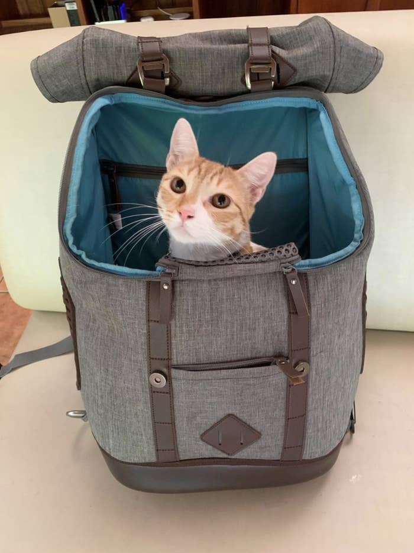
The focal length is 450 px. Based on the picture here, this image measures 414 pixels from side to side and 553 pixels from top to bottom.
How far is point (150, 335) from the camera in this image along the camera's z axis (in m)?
0.57

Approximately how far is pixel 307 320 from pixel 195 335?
0.46ft

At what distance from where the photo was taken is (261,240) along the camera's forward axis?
924 mm

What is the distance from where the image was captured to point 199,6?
5.46 ft

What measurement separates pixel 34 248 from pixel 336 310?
667 millimetres

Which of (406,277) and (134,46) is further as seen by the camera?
(406,277)

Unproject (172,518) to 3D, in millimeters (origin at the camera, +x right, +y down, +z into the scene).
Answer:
(-51, 355, 667)

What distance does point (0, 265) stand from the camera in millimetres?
1111

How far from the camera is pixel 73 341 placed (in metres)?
0.67

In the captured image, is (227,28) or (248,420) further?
(227,28)

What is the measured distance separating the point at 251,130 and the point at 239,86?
0.51ft

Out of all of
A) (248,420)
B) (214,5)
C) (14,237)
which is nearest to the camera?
(248,420)

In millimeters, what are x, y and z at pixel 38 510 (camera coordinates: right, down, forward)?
(-256, 354, 688)

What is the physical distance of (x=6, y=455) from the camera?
0.76 metres

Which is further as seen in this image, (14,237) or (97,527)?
(14,237)

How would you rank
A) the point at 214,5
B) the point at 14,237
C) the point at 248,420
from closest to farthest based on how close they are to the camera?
the point at 248,420 < the point at 14,237 < the point at 214,5

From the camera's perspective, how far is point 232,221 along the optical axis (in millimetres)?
706

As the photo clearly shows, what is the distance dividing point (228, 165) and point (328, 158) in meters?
0.21

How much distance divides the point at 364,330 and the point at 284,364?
0.70 feet

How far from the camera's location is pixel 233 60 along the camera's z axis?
67 centimetres

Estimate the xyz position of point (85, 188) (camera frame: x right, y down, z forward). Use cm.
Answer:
(-20, -14, 74)

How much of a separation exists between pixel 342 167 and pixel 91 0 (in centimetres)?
160

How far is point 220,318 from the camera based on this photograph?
1.83 ft
